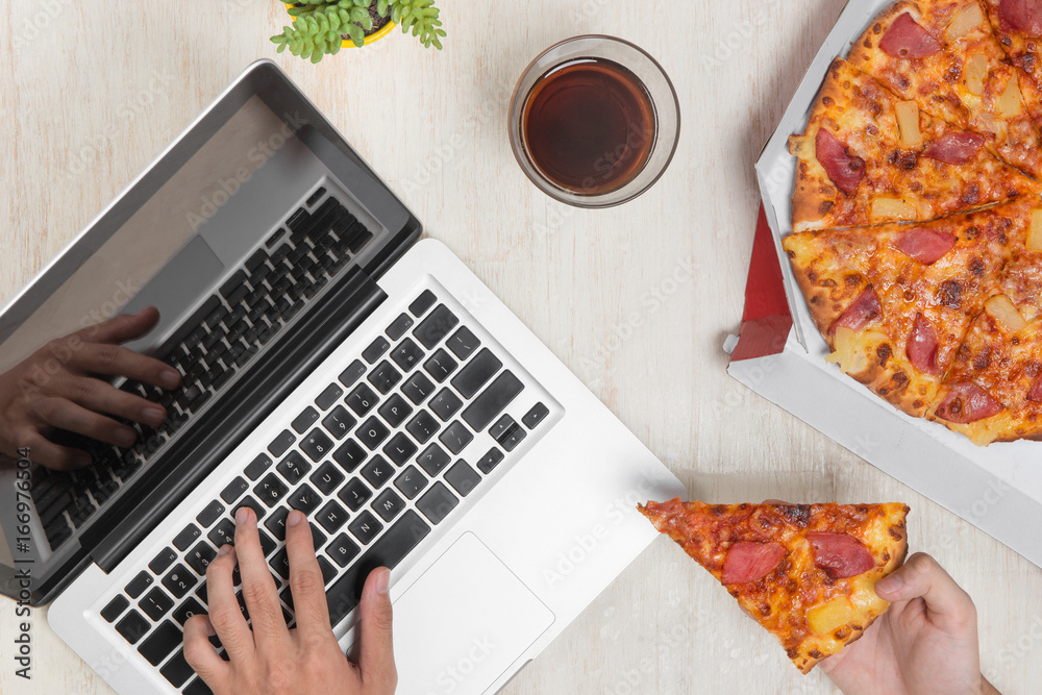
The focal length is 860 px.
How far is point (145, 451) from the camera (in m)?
0.50
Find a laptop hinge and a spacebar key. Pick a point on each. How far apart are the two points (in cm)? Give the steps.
Laptop hinge: at (233, 418), depth: about 52.0 cm
Spacebar key: at (374, 560), depth: about 52.4 cm
Difference across the image: about 12.1 cm
Depth difference = 52.4 - 52.0 = 0.4 cm
Total distance = sqrt(difference across the image^2 + depth difference^2) = sqrt(12.1^2 + 0.4^2) = 12.1 cm
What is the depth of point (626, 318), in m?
0.56
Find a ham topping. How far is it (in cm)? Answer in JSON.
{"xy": [908, 40], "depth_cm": 54.0}
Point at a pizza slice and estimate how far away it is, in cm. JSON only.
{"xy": [795, 564], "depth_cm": 53.7}
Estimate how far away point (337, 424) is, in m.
0.52
